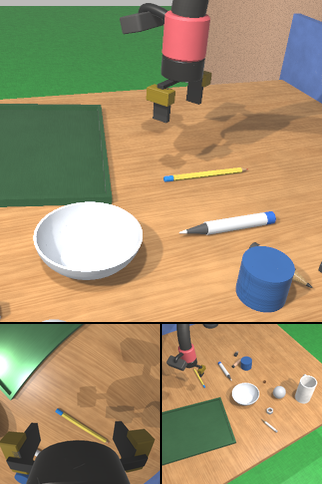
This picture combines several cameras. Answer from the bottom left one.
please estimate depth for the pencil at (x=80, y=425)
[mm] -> The estimated depth of the pencil at (x=80, y=425) from the camera is 220 millimeters.
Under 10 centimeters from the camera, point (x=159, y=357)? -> no
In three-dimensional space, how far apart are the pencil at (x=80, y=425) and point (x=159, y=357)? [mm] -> Taking depth into account, the pencil at (x=80, y=425) and point (x=159, y=357) are 230 millimeters apart.
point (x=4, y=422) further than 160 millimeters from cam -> yes
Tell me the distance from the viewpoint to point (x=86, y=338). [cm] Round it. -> Point (x=86, y=338) is at a depth of 18 centimeters.
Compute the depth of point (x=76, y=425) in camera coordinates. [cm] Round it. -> In this image, the depth of point (x=76, y=425) is roughly 22 centimeters.
